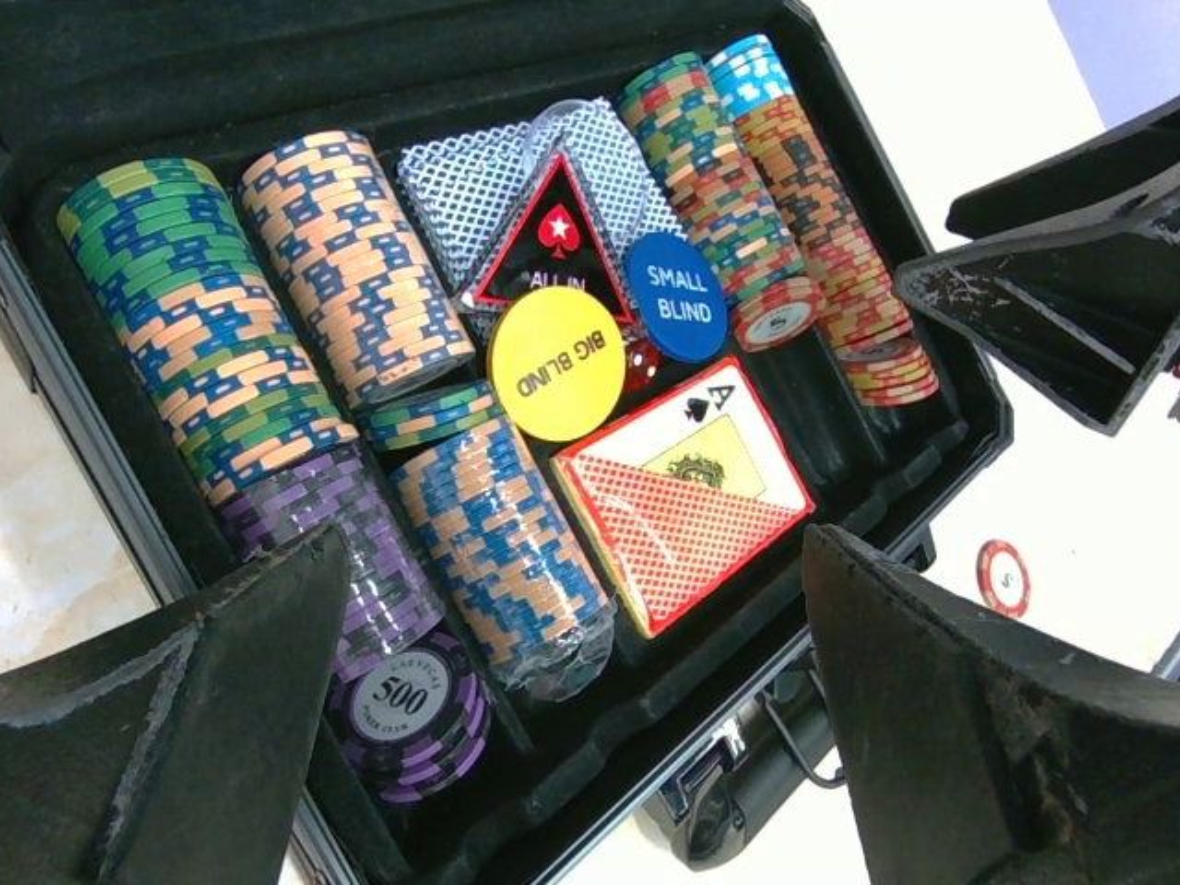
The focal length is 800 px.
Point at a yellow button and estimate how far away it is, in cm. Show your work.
Pixel: (557, 349)
Endpoints: (534, 292), (582, 436)
Apparent size = sqrt((582 - 534)^2 + (436 - 292)^2) = 152 px
Physical size ≈ 4.7 cm
Depth = focal length * physical size / apparent size = 800 * 4.7 / 152 = 24.7 cm
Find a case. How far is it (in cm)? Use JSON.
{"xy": [118, 82], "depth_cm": 17.6}
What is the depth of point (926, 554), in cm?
30.9
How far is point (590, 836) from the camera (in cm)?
19.8
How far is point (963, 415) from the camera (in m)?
0.345
